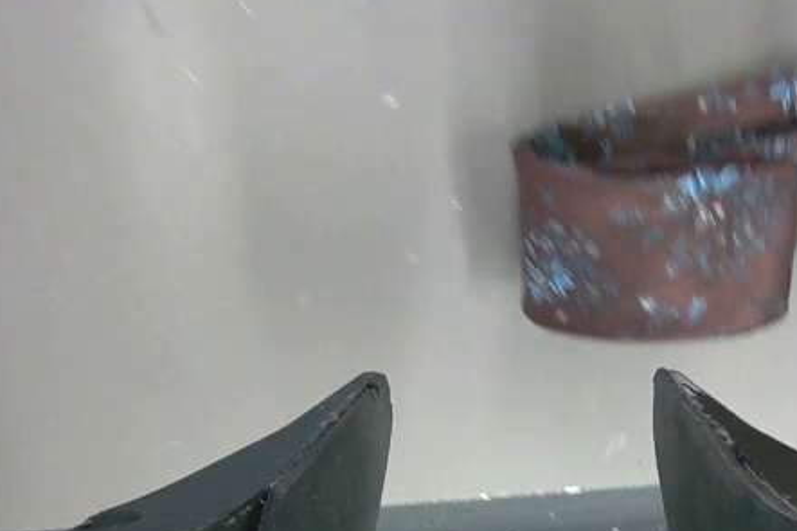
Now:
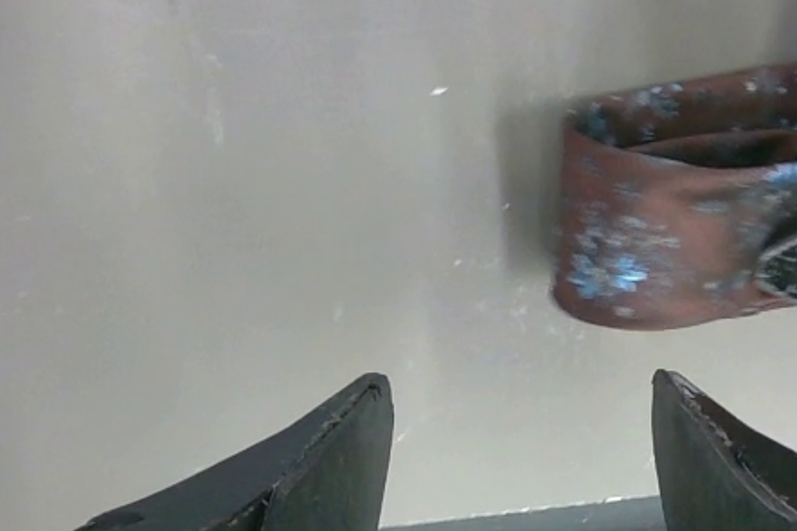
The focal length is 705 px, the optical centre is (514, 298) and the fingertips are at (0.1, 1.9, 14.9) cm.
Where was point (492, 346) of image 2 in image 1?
[455, 348]
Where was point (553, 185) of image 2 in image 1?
[511, 199]
